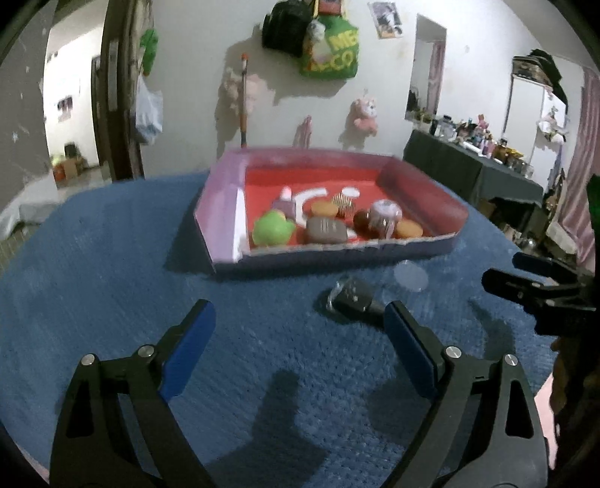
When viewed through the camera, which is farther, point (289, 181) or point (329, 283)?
point (289, 181)

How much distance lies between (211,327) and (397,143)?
1.714m

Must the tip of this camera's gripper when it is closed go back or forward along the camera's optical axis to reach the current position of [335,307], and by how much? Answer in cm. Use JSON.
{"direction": "forward", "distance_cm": 6.0}

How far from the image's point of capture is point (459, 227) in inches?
10.12

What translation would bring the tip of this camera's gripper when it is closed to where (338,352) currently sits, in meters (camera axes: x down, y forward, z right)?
(0.054, 0.034, 0.032)

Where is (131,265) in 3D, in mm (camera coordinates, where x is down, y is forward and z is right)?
(30, 216, -191)

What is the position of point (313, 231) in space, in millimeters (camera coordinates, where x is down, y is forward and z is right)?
(-9, 259, 18)

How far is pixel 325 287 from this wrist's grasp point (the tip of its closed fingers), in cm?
9.5

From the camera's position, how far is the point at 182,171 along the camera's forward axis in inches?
52.16

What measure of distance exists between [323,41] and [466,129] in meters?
1.254

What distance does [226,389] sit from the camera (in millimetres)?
132

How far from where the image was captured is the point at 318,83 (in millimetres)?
1146

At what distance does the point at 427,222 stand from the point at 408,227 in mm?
76

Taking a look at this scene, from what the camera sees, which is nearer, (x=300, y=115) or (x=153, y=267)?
(x=153, y=267)

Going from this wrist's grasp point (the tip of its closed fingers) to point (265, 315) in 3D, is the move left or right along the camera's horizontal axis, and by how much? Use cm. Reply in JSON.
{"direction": "left", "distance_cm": 2.8}

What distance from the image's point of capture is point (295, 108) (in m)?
1.224

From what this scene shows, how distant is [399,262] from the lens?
0.258 meters

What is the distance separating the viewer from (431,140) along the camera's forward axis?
1230mm

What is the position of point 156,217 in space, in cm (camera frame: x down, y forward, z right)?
(-3.2, 29.7, -21.0)

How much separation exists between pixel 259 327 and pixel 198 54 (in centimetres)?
142.9

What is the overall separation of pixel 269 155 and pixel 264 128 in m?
1.047

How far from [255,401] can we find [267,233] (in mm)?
158

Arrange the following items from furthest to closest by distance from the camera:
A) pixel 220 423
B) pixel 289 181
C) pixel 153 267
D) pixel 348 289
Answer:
1. pixel 289 181
2. pixel 153 267
3. pixel 348 289
4. pixel 220 423

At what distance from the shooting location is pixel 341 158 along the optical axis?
0.399m

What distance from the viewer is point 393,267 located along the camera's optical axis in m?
0.251

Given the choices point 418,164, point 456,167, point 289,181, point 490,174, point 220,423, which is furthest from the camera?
point 418,164

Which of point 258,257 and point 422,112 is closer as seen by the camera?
point 258,257
